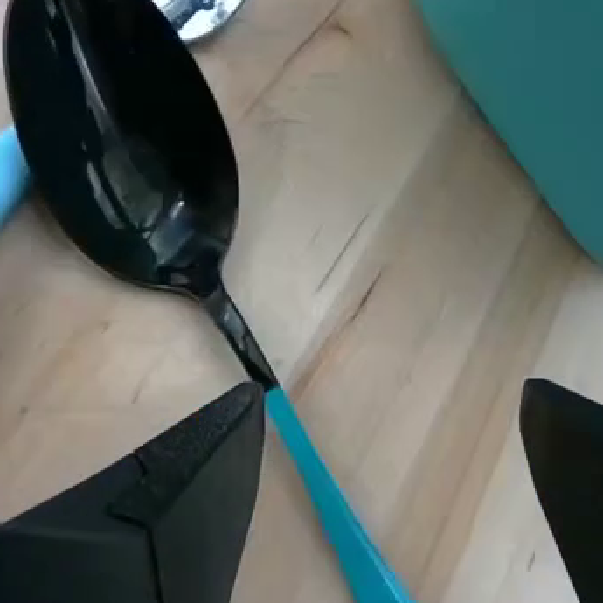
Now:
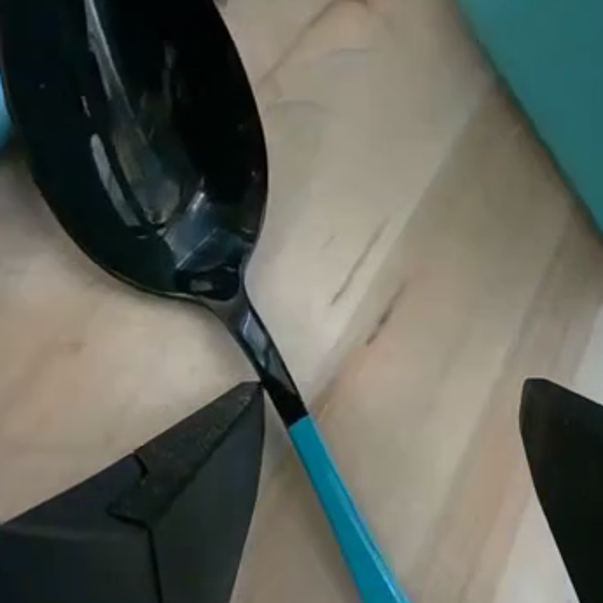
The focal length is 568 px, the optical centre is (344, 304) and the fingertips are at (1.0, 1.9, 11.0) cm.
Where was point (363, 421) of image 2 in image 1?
[342, 395]
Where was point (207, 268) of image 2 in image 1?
[185, 263]
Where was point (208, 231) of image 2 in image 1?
[186, 233]
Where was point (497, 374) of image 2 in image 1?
[466, 354]
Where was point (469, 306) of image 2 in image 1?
[441, 291]
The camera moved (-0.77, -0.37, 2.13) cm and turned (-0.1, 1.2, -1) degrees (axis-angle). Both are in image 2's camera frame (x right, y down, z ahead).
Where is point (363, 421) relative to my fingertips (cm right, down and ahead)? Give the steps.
Same point in image 1: (342, 395)
Lens distortion: small
Without the rotation = (342, 395) rotated by (0.1, -1.2, 1) degrees = (329, 394)
Disparity in x = 329 - 363 = -34 px
Pixels from centre = 329 - 344 = -15 px
Depth = (focal length * move right - pixels from centre * move ahead) / disparity = (568 * (-0.77) - (-15) * 2.13) / (-34) = (-437.36 - (-31.95)) / (-34) = -405.41 / (-34) = 11.9 cm
Right of the camera = (x - centre x) * depth / focal length = (363 - 344) * 11.9 / 568 = 0.4 cm
Down from the camera = (y - centre y) * depth / focal length = (421 - 304) * 11.9 / 568 = 2.5 cm
From the fingertips = (right, down, depth) - fingertips = (0.4, 2.5, 11.9) - (1.0, 1.9, 11.0) = (-0.6, 0.6, 0.9) cm
Would the fingertips close on that exact spot? maybe
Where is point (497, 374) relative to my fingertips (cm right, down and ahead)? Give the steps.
Same point in image 1: (466, 354)
Lens distortion: small
Without the rotation = (466, 354) rotated by (0.1, -1.2, 1) degrees = (453, 355)
Disparity in x = 453 - 497 = -44 px
Pixels from centre = 453 - 344 = 109 px
Depth = (focal length * move right - pixels from centre * move ahead) / disparity = (568 * (-0.77) - 109 * 2.13) / (-44) = (-437.36 - 232.17) / (-44) = -669.53 / (-44) = 15.2 cm
Right of the camera = (x - centre x) * depth / focal length = (497 - 344) * 15.2 / 568 = 4.1 cm
Down from the camera = (y - centre y) * depth / focal length = (374 - 304) * 15.2 / 568 = 1.9 cm
From the fingertips = (right, down, depth) - fingertips = (4.1, 1.9, 15.2) - (1.0, 1.9, 11.0) = (3.1, 0.0, 4.2) cm
Would the fingertips close on that exact spot? no
